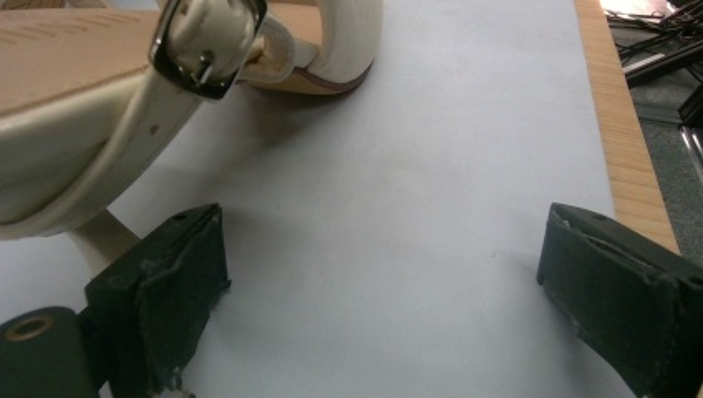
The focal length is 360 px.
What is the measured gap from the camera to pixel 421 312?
3.87 inches

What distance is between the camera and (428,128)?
0.140 meters

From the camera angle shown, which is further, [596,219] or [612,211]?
[612,211]

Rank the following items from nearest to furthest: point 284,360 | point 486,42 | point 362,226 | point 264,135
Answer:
point 284,360 < point 362,226 < point 264,135 < point 486,42

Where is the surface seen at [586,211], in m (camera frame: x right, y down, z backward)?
(0.055, 0.003, -0.084)

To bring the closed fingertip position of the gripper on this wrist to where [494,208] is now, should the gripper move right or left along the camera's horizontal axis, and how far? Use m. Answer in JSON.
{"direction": "right", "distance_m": 0.039}

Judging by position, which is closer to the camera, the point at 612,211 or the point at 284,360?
the point at 284,360

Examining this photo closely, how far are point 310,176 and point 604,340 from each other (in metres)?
0.091

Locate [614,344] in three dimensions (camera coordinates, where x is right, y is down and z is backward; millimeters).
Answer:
(50, 28, -68)

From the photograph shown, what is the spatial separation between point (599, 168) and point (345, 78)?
0.097 m

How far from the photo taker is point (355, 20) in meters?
0.116

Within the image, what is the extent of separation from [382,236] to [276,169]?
4.5cm

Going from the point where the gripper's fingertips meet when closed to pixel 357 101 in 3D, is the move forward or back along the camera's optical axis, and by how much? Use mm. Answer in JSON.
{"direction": "forward", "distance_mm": 37}

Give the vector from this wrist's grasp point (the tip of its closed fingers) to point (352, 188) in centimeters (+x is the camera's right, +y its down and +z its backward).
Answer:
(-0.8, -1.0, -1.0)

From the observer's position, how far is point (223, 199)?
0.119m

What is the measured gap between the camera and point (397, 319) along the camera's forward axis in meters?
0.097

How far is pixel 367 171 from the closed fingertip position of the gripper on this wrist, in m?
0.022

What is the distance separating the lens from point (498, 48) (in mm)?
174

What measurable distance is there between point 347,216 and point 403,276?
0.086 ft

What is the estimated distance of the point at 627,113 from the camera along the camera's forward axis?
17.2 centimetres

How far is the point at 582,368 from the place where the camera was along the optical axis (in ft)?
0.282

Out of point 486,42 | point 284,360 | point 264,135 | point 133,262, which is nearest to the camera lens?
point 133,262

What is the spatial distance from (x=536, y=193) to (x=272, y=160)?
0.303ft

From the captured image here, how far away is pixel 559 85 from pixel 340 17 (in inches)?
4.27

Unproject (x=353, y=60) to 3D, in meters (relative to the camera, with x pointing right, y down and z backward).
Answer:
(0.001, -0.050, -0.129)

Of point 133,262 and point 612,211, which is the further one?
point 612,211

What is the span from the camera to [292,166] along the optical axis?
0.128 m
